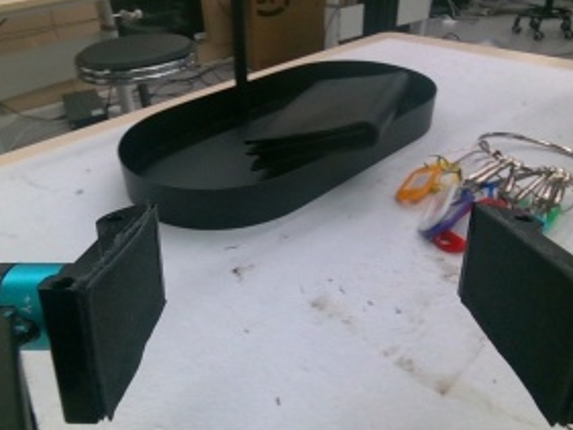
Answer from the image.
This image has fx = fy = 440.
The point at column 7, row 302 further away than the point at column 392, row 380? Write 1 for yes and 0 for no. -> 0
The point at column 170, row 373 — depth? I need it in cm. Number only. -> 19.1
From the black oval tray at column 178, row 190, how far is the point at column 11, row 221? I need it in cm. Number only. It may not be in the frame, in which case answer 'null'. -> 12.9
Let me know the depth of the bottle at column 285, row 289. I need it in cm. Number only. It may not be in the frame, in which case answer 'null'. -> null
